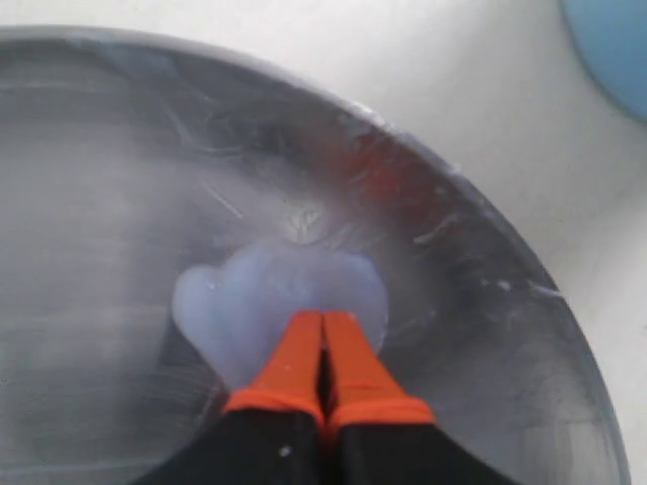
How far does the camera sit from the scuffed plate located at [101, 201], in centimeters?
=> Around 11.6 centimeters.
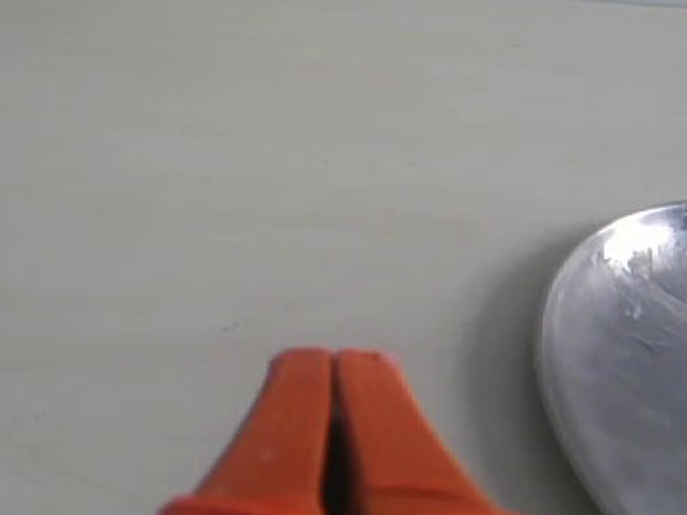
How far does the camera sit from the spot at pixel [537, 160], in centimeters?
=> Around 47.9 centimeters.
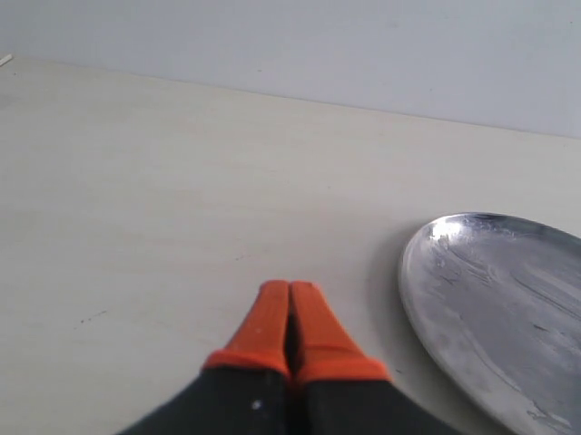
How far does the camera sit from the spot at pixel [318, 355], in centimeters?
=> Around 8.1 centimeters.
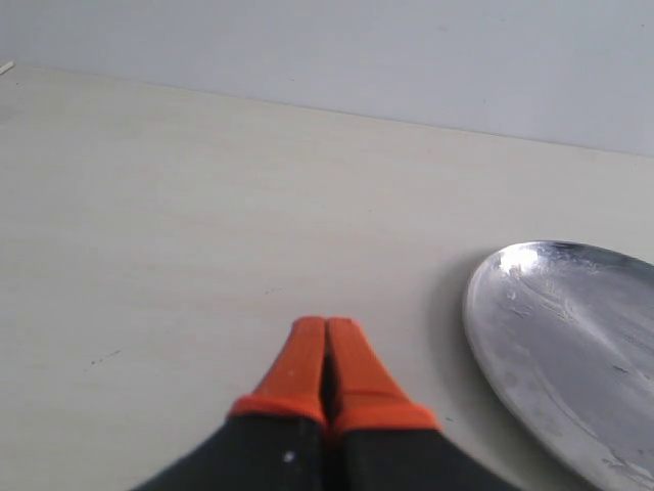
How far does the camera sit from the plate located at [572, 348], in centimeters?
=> Around 35.4 centimeters.
